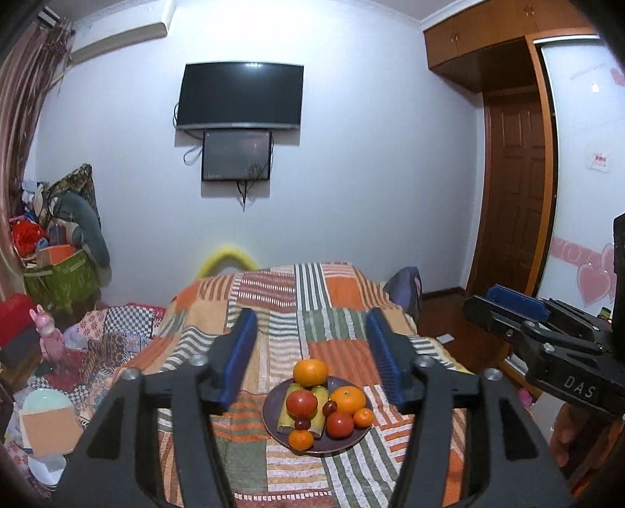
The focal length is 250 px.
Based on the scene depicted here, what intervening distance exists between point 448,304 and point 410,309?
0.72 meters

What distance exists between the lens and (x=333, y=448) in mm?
281

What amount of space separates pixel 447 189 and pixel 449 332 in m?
1.15

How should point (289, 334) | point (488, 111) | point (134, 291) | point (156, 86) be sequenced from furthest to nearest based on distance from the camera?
point (488, 111) → point (134, 291) → point (156, 86) → point (289, 334)

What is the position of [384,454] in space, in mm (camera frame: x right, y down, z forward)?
(111, 313, 274)

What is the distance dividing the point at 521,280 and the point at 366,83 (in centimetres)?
192.2

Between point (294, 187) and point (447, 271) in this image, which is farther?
point (447, 271)

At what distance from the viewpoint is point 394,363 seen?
0.243 feet

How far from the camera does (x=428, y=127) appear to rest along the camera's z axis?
1559 mm

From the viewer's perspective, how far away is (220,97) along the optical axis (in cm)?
109.9

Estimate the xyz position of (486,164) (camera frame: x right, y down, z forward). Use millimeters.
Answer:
(1578, -804, 1696)

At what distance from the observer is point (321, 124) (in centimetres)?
136.8

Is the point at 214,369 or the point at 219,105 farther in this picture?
the point at 219,105

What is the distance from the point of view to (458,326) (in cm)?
162.5

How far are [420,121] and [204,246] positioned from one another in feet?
5.81

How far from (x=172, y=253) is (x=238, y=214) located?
0.49 m

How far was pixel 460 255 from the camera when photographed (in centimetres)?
202.8

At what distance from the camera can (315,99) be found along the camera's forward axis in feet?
4.29

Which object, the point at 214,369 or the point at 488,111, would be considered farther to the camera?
the point at 488,111

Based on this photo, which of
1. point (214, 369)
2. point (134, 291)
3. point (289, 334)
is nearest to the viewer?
point (214, 369)

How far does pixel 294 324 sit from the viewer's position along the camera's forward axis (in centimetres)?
64.6

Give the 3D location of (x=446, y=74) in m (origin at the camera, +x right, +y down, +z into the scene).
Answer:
(1.117, -1.497, 1.392)

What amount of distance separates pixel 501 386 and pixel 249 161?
4.545 ft
